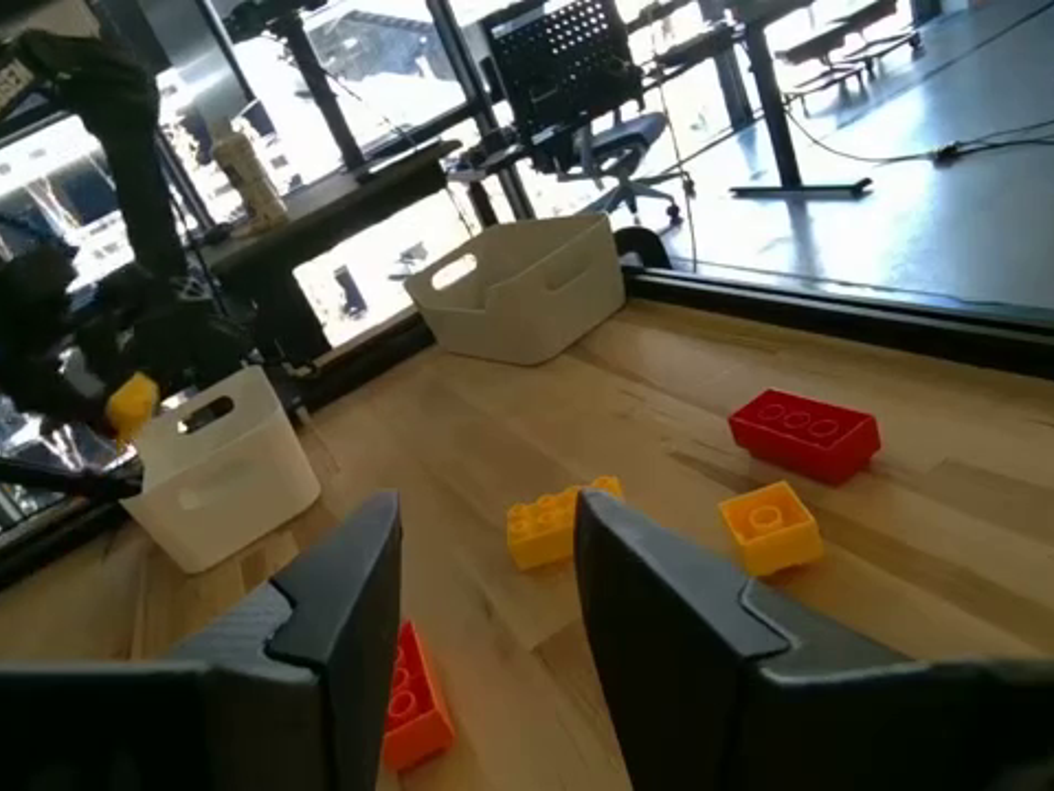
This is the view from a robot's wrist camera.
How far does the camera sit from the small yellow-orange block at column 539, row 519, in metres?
0.38
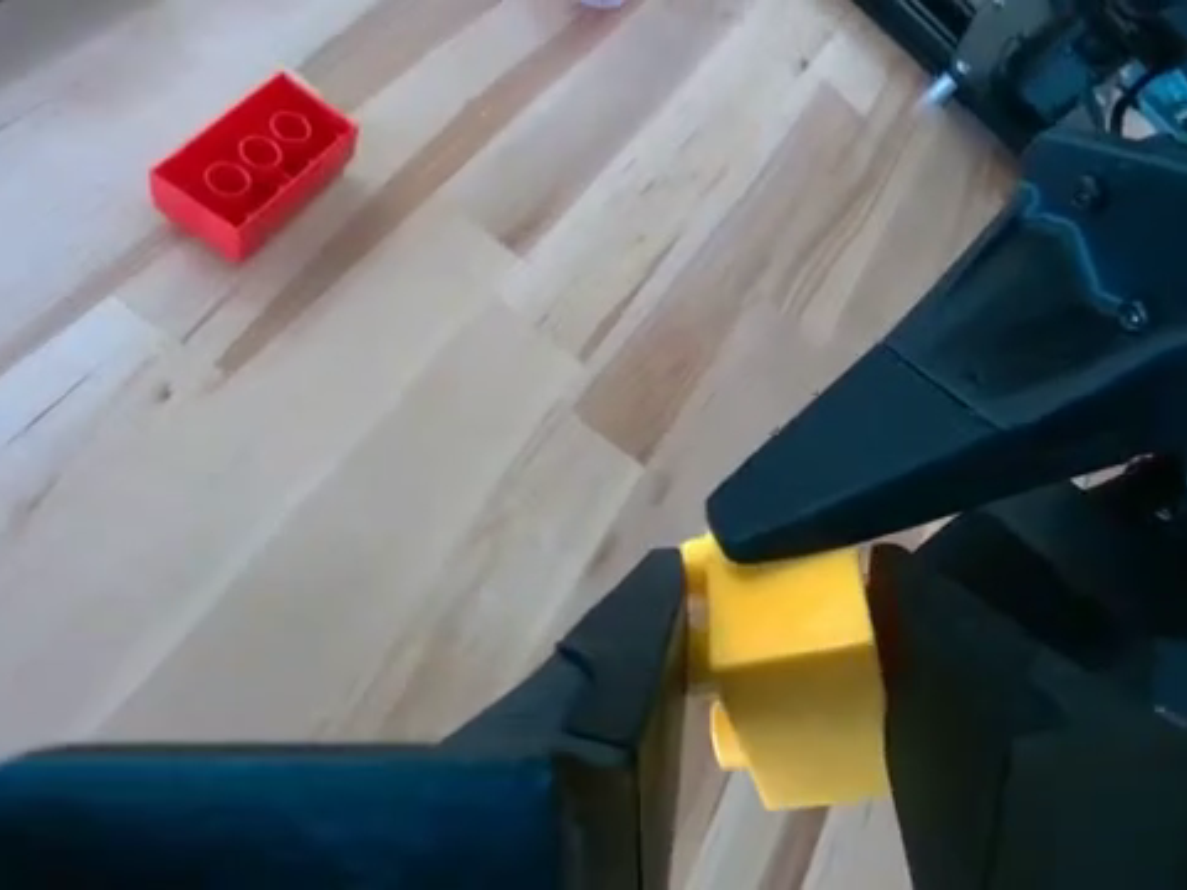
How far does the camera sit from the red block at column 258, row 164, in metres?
0.28
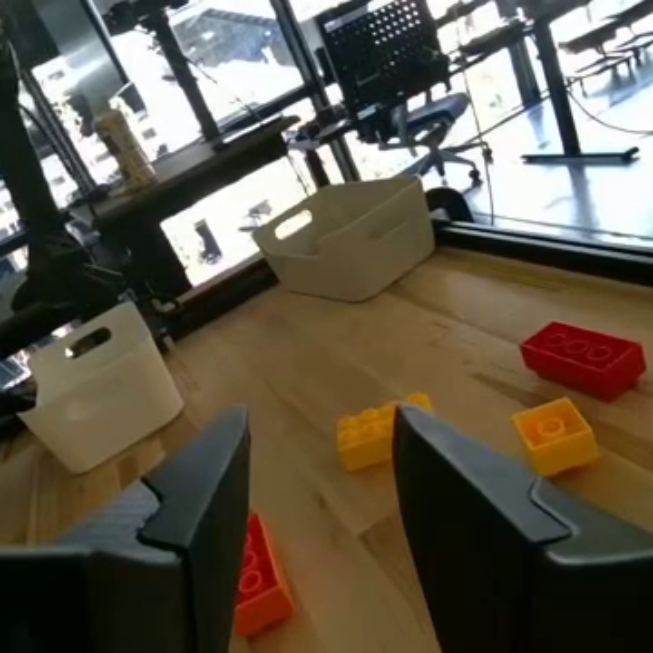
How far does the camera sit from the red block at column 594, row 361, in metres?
0.34
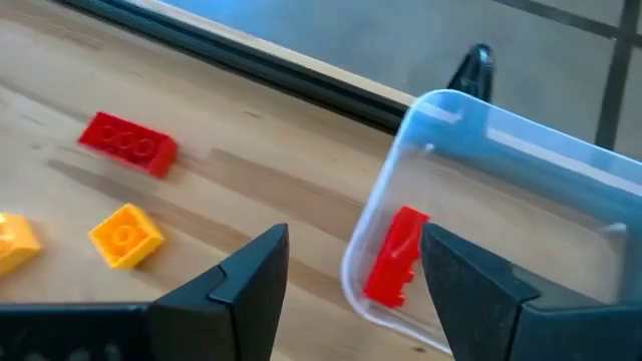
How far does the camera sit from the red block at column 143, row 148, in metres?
0.25
